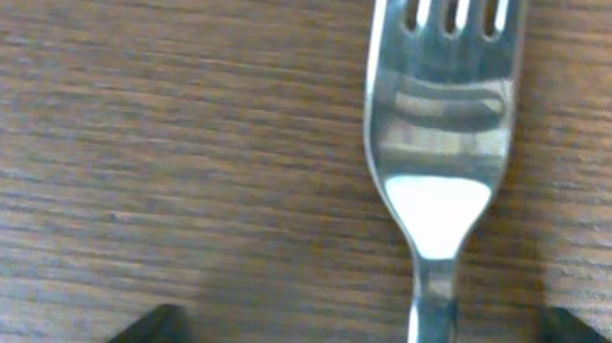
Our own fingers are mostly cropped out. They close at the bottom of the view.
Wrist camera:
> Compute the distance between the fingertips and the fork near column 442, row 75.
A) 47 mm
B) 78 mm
A
